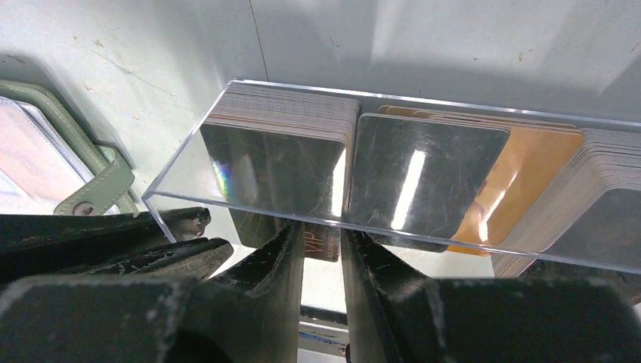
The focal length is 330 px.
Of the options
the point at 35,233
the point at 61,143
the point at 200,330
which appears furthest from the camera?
the point at 61,143

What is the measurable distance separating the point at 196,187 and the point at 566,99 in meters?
0.129

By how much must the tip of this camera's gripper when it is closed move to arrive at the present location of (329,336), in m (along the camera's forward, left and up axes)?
(0.210, -0.008, -0.153)

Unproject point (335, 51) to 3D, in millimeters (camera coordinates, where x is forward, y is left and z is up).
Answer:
(116, -5, 47)

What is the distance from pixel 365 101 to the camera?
127 millimetres

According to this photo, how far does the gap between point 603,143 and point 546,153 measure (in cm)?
1.7

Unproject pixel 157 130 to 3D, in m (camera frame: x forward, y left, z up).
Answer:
(0.165, 0.084, 0.027)

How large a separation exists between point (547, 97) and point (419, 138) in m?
0.047

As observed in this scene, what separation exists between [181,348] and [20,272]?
0.088 meters

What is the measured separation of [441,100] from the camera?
122 millimetres

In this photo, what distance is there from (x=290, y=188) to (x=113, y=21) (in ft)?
0.312

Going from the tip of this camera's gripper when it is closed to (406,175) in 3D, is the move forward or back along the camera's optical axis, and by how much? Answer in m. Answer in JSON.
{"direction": "back", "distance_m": 0.027}

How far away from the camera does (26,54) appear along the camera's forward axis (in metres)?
0.143

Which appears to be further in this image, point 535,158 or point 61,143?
point 61,143

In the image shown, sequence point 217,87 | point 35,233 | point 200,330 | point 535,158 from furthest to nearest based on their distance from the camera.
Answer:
point 217,87, point 535,158, point 35,233, point 200,330

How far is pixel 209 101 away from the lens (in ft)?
0.474

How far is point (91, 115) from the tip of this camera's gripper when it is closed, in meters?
0.130

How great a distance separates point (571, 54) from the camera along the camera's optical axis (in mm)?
102

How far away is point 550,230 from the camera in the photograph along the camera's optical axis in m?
0.113

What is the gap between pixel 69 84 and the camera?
152mm

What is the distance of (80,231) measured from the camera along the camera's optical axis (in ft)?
0.322

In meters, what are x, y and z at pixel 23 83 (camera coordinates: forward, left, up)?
(0.148, 0.137, 0.046)

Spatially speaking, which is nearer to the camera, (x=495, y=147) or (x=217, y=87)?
(x=495, y=147)

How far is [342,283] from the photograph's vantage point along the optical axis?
26.2 cm

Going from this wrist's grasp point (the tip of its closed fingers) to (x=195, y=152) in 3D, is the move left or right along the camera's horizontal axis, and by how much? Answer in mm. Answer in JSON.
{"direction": "left", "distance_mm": 42}

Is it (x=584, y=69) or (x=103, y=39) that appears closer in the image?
(x=584, y=69)

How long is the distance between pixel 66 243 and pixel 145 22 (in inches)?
3.28
